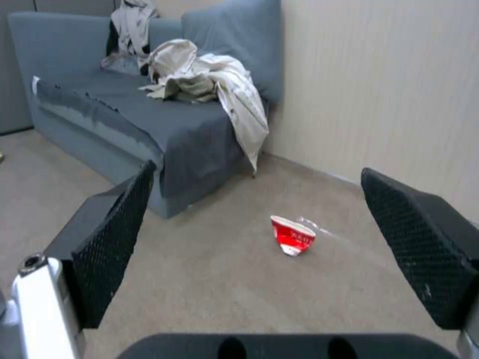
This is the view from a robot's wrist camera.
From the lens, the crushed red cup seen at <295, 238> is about 82.5 centimeters away.
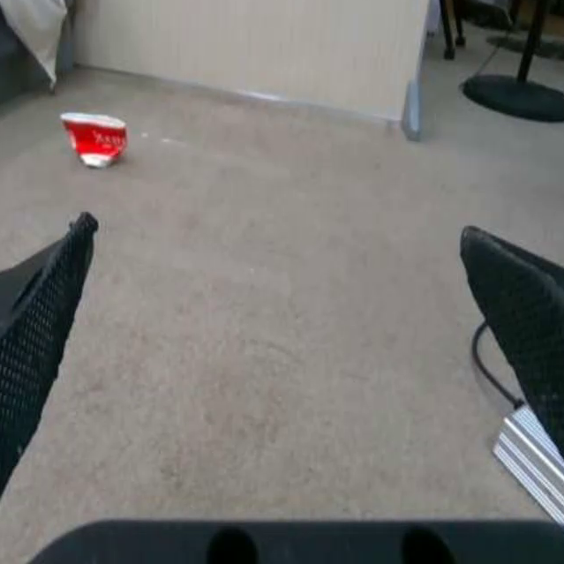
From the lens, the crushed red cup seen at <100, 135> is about 97.3 centimeters away.
